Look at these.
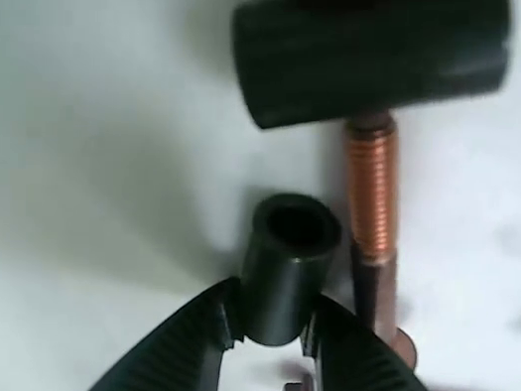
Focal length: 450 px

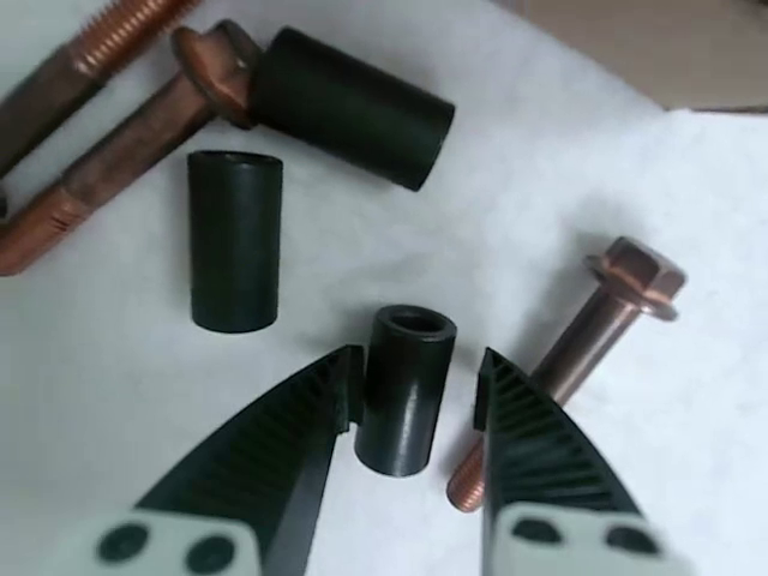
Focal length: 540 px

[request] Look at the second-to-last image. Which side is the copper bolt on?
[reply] right
